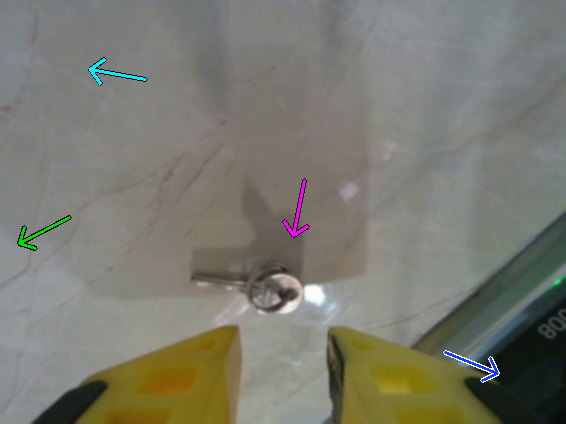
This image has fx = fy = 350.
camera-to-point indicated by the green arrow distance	10 centimeters
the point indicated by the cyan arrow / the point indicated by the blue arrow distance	16 centimeters
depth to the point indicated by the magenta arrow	10 centimeters
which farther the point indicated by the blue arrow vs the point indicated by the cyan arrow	The point indicated by the blue arrow
